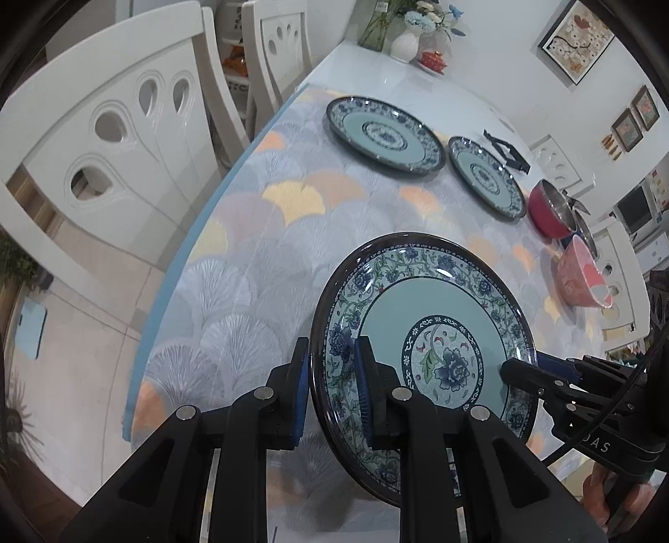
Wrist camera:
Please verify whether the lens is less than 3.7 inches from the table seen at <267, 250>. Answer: no
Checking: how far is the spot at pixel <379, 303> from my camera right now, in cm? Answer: 14.6 centimetres
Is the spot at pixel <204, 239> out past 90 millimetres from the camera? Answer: yes
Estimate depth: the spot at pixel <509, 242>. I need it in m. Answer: 0.300 metres
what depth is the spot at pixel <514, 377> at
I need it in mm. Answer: 135 millimetres
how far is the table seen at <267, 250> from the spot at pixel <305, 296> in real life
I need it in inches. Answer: 1.8 inches
